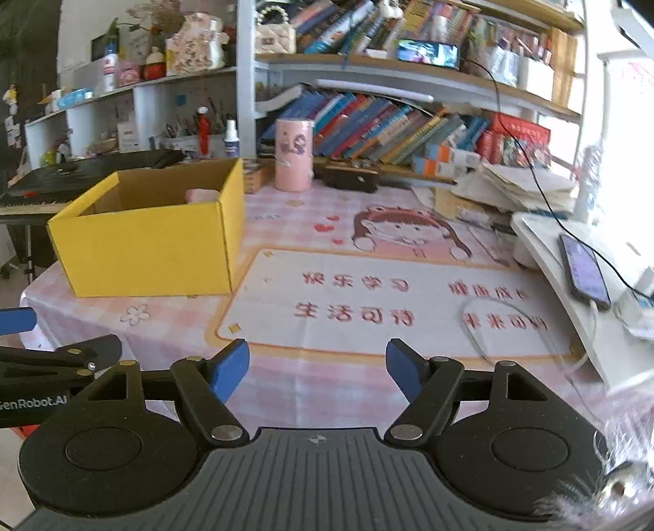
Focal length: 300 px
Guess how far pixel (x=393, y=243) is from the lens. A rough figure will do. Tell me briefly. Roughly 48 centimetres.
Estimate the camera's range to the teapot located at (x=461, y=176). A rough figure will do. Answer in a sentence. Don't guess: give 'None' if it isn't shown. None
